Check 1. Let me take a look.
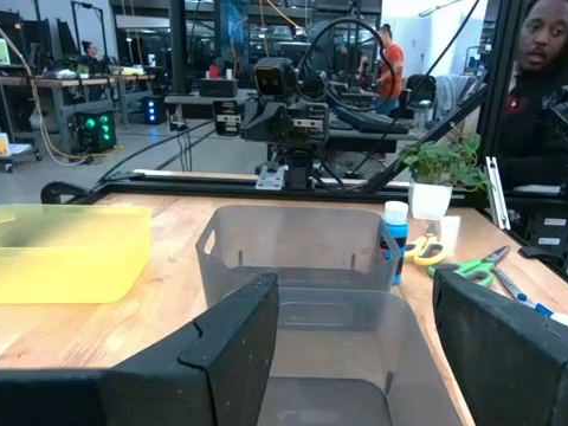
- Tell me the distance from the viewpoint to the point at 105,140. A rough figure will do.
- 3971 millimetres
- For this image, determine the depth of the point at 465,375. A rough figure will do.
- 83 millimetres
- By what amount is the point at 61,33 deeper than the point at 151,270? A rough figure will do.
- 3287 millimetres
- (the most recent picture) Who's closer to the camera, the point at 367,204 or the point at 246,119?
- the point at 246,119
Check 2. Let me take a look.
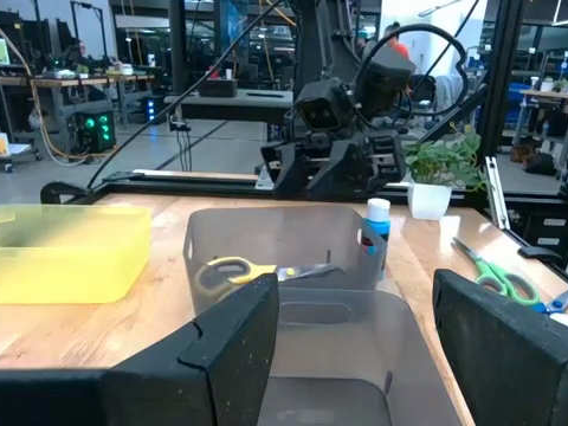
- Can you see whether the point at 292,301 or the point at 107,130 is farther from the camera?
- the point at 107,130
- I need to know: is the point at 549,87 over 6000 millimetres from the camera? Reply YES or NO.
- NO
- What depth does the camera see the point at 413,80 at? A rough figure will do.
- 505 millimetres
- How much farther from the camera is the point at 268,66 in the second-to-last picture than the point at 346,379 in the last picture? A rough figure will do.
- 236 millimetres
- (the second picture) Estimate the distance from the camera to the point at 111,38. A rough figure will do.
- 4054 millimetres
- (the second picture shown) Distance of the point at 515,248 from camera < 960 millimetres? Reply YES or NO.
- YES
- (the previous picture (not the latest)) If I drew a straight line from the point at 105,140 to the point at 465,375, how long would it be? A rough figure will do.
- 4350 millimetres
